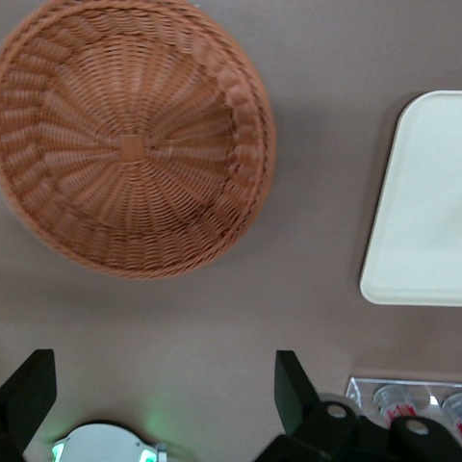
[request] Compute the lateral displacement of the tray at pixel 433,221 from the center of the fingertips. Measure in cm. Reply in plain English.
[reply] To line the gripper up with the tray at pixel 433,221, it needs to move 29.9 cm to the right.
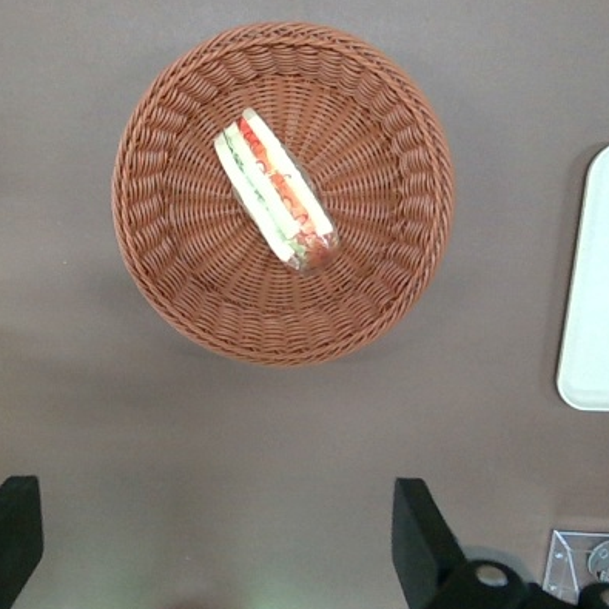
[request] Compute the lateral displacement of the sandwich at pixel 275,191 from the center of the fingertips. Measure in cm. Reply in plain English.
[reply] To line the gripper up with the sandwich at pixel 275,191, it needs to move 2.1 cm to the right.
